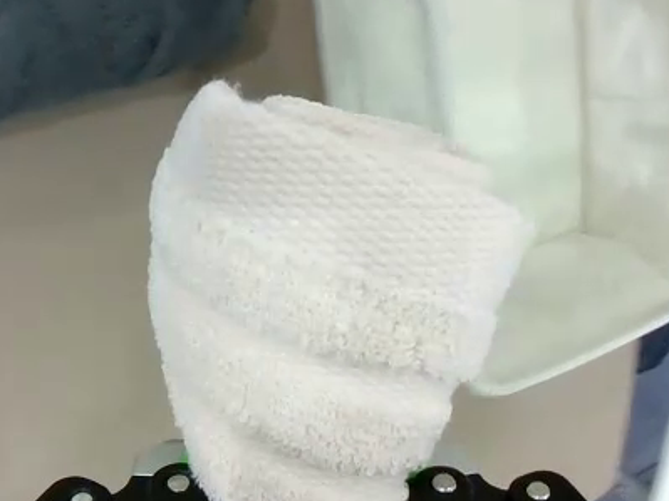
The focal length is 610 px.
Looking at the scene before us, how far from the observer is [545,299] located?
389 millimetres

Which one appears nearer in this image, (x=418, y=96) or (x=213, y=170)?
(x=213, y=170)

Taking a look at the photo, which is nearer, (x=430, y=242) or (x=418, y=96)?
(x=430, y=242)

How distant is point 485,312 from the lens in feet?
0.356

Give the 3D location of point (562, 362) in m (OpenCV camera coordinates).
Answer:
(0.131, 0.064, 0.327)

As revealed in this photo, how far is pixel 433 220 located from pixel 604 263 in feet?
1.197

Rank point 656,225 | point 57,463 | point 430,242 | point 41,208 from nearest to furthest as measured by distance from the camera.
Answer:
point 430,242 < point 41,208 < point 57,463 < point 656,225

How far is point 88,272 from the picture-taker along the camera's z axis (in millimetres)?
337

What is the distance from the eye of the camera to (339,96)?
35.2 cm

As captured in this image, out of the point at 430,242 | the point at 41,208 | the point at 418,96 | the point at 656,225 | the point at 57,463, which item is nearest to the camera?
the point at 430,242

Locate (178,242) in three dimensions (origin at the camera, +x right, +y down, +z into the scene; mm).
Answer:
(-28, -2, 108)

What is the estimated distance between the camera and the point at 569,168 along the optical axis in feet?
1.457

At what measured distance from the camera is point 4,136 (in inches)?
11.84

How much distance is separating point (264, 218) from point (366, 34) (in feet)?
0.700

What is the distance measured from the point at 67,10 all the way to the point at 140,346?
0.678ft

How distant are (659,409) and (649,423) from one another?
5.4cm

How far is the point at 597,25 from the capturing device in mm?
394

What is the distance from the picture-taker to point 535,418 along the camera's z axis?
501mm

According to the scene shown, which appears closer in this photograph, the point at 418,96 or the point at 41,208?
the point at 418,96

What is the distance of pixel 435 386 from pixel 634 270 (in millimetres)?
357

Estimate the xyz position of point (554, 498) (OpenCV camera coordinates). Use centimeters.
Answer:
(4.3, 4.8, 10.6)

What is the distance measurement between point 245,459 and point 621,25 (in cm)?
40.7

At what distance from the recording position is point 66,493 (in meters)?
0.100
